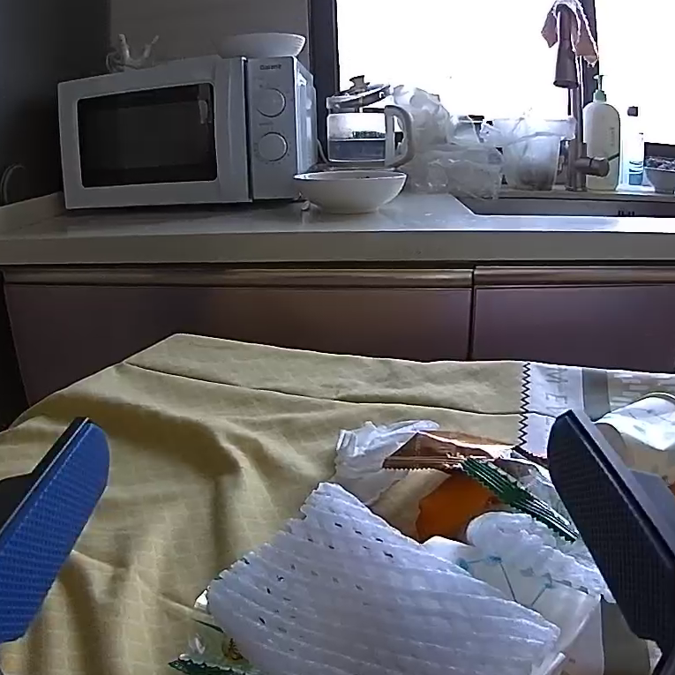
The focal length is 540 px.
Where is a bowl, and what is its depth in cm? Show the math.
Position in the image: (350, 191)
Edge pixels: (299, 191), (401, 191)
Size in pixels = 401 − 299 = 102 px
Physical size ≈ 16.2 cm
Distance from the camera = focal length × physical size ÷ size in pixels = 540 × 16.2 ÷ 102 = 85.8 cm
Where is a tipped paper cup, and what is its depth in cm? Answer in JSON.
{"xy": [666, 433], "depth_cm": 26.6}
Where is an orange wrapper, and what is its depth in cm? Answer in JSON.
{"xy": [450, 504], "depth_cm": 24.9}
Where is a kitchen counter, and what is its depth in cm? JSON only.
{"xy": [410, 235], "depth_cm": 69.5}
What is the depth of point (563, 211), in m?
1.05
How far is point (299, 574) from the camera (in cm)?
18.1
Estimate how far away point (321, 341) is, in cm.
73.6
